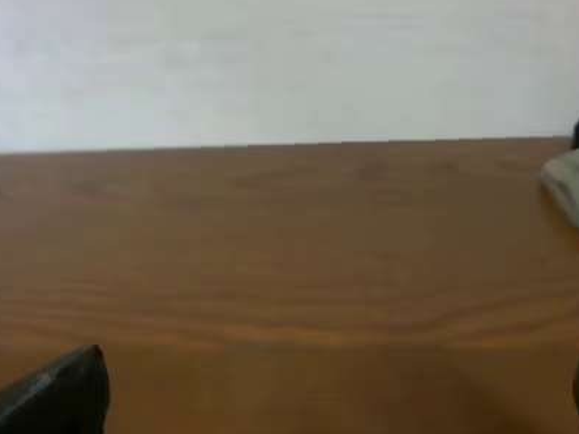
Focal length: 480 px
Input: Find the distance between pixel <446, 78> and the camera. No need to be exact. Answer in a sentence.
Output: The camera is 53 centimetres from pixel <446, 78>.
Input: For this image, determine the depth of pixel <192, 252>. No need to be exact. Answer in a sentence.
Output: It's roughly 43 centimetres from the lens.
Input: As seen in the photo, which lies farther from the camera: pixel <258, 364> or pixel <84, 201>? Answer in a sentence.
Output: Pixel <84, 201> is the more distant one.
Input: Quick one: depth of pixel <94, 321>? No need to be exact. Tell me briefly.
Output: Maybe 37 centimetres.
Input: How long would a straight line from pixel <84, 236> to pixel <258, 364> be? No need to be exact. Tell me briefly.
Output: Roughly 25 centimetres.
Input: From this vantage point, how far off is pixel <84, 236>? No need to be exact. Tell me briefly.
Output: About 47 centimetres.
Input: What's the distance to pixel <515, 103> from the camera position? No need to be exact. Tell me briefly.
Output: Maybe 53 centimetres.
